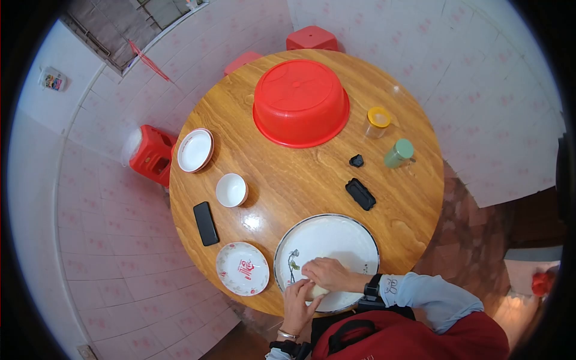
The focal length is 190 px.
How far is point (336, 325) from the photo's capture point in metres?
0.404

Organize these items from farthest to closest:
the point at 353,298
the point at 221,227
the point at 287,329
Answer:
the point at 221,227 > the point at 353,298 > the point at 287,329

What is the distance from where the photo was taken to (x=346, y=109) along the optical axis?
2.146ft

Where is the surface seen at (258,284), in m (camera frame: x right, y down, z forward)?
(-0.111, 0.365, 0.566)

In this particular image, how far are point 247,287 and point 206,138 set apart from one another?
601 millimetres

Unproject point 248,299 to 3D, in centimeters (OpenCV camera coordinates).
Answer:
(-15.5, 43.7, 56.7)

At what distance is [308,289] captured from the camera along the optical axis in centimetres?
40.7

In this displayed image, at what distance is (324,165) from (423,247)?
492 mm

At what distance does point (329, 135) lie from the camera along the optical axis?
25.54 inches

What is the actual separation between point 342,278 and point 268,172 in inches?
16.86

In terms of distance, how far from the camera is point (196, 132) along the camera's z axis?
0.723 meters

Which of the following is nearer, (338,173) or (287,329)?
(287,329)

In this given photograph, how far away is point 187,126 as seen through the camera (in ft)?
2.609

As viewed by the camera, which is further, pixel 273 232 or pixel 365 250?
pixel 273 232

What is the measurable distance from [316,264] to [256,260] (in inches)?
10.23

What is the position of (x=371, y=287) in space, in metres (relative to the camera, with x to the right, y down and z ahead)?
(0.184, 0.244, 0.341)

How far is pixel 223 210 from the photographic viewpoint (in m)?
0.652

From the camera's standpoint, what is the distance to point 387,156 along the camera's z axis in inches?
21.96

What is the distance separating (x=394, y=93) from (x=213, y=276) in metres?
1.097

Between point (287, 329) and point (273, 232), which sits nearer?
point (287, 329)

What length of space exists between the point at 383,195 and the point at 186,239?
2.599 ft

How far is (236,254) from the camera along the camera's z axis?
60.7cm

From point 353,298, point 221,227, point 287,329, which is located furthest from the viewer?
point 221,227
